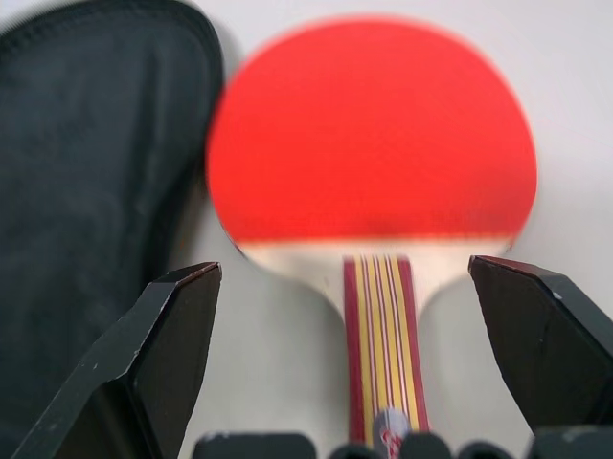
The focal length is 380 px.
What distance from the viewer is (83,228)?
166 mm

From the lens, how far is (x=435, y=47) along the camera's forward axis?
0.602 feet

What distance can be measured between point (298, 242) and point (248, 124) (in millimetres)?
64

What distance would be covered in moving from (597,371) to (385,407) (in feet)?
0.208

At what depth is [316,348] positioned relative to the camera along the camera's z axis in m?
0.136

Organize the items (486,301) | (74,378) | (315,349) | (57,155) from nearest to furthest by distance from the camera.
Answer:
(74,378), (486,301), (315,349), (57,155)

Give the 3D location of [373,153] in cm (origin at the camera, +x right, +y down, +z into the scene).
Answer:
(3.1, -3.3, 16.4)

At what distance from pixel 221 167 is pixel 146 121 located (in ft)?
0.182

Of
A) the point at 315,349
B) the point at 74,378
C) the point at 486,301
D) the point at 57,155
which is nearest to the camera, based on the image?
the point at 74,378

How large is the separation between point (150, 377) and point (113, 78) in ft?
0.644

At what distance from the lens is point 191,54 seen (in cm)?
20.5

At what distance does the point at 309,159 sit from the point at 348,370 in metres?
0.088

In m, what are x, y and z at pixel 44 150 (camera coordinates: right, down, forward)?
(-0.131, -0.040, 0.190)

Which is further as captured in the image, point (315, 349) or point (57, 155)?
point (57, 155)

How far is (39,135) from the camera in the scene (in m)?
0.195

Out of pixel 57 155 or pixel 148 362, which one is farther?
pixel 57 155

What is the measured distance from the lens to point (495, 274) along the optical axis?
0.296 feet

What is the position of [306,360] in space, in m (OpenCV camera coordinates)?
(0.002, 0.047, 0.134)

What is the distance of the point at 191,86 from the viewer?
7.68 inches

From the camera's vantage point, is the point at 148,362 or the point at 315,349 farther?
the point at 315,349

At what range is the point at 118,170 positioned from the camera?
6.97 inches

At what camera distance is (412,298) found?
0.129 meters

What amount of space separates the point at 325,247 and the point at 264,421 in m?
0.065
